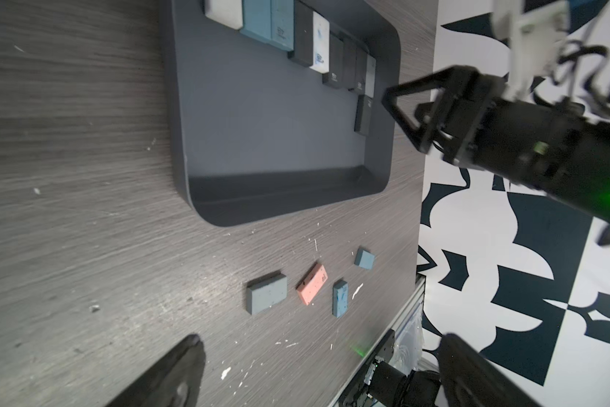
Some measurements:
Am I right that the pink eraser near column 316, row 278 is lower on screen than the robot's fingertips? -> No.
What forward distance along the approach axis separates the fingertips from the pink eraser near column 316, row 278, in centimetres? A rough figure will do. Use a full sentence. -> Along where the gripper points, the separation between its tips and the pink eraser near column 316, row 278 is 18cm.
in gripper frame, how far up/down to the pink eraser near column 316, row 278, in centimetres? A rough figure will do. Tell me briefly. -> Move the gripper 12cm down.
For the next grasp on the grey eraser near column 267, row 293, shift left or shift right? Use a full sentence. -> In the photo, the grey eraser near column 267, row 293 is found to the left of the gripper.
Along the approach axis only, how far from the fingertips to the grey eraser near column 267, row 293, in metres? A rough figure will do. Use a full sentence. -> Moving straight along its axis, the tool tip reaches the level of the grey eraser near column 267, row 293 after 0.13m.
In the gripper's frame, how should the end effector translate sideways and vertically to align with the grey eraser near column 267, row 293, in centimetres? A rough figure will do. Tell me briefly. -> It's 5cm left and 9cm down in the gripper's frame.
